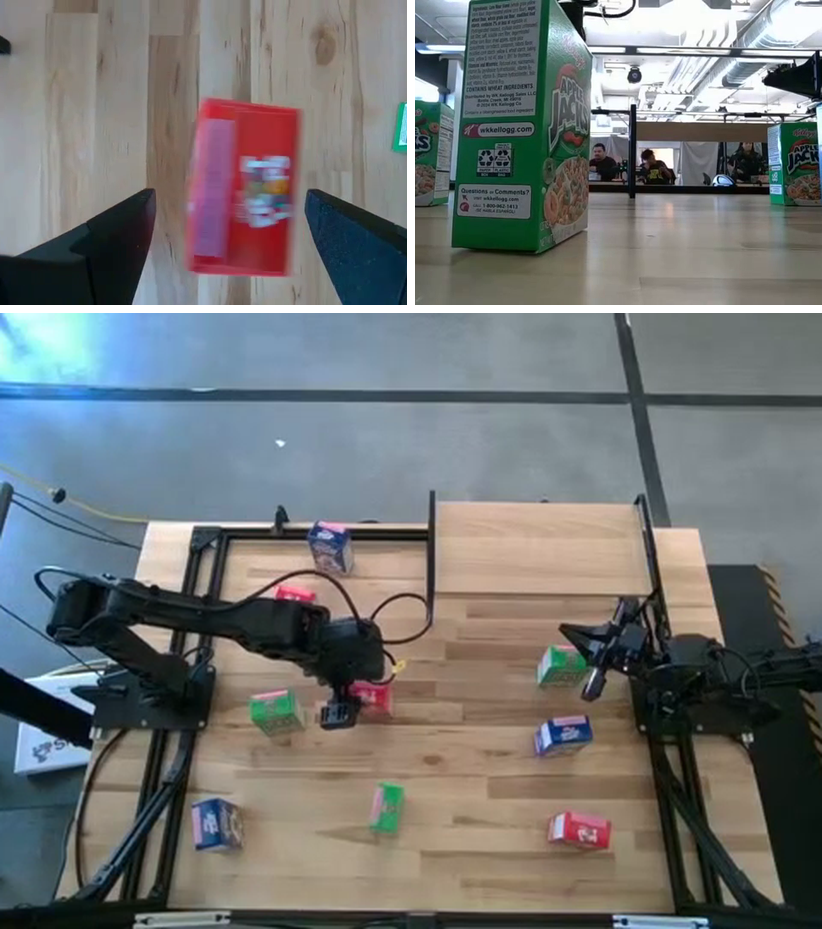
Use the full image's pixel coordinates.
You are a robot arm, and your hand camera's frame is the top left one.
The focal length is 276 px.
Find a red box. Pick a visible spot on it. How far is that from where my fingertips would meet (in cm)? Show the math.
Where the fingertips would meet: at (235, 202), depth ~ 11.0 cm
Red box: at (243, 186), depth ~ 11.0 cm
Forward = object depth - fingertip depth = 11.0 - 11.0 = 0.0 cm
Right of the fingertips ~ 0.4 cm
Down from the fingertips ~ -0.6 cm
Distance = sqrt(forward**2 + right**2 + down**2) = sqrt(0.0**2 + 0.4**2 + (-0.6)**2) = 0.7 cm
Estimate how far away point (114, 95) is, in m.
0.234
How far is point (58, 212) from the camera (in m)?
0.229
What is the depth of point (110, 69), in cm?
23.5
